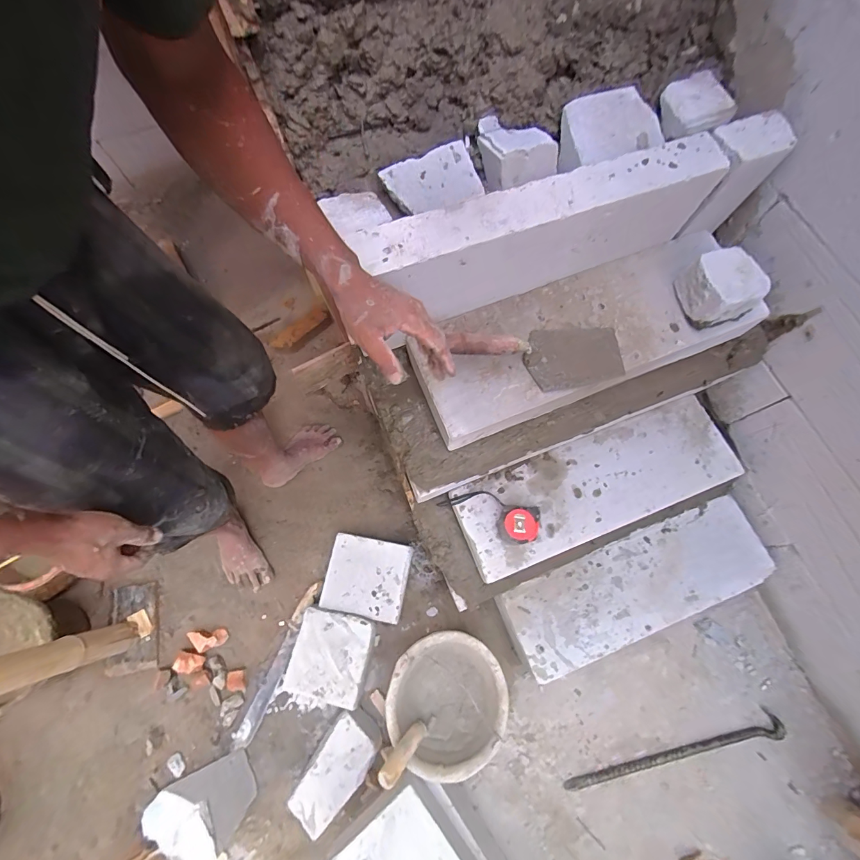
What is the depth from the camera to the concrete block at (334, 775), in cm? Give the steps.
Edge pixels: (371, 718), (301, 826)
Physical size across the line of sight ≈ 29.4 cm
Size in the image = sqrt((371 - 301)^2 + (826 - 718)^2) = 129 px
Focal length ≈ 390 px
Depth = focal length * physical size / size in the image = 390 * 29.4 / 129 = 88.9 cm
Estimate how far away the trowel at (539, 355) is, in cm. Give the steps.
Edge pixels: (451, 353), (618, 344)
Physical size across the line of sight ≈ 26.8 cm
Size in the image = sqrt((618 - 451)^2 + (353 - 344)^2) = 167 px
Depth = focal length * physical size / size in the image = 390 * 26.8 / 167 = 62.6 cm
